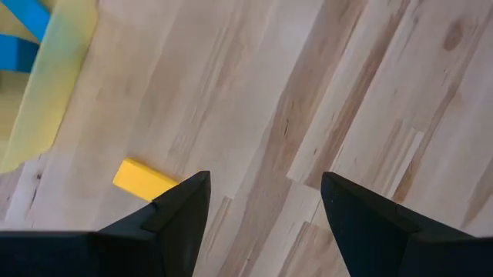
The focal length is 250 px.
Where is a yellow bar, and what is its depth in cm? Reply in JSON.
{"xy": [142, 178], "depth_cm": 26.1}
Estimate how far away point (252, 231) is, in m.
0.290
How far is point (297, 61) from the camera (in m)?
0.268
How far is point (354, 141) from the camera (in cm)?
28.5
